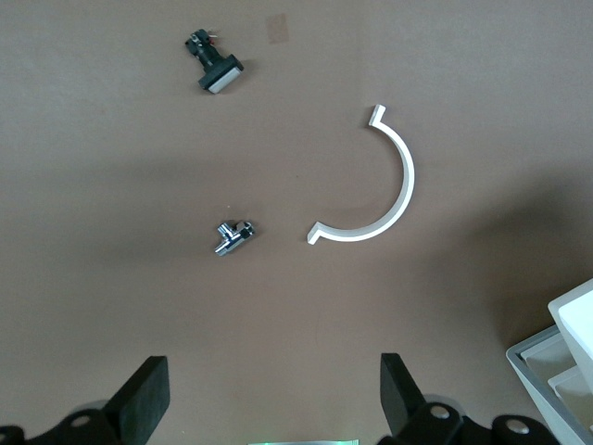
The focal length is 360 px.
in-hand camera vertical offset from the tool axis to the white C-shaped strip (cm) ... up by 2.5
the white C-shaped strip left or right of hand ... right
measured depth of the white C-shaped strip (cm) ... 47.8
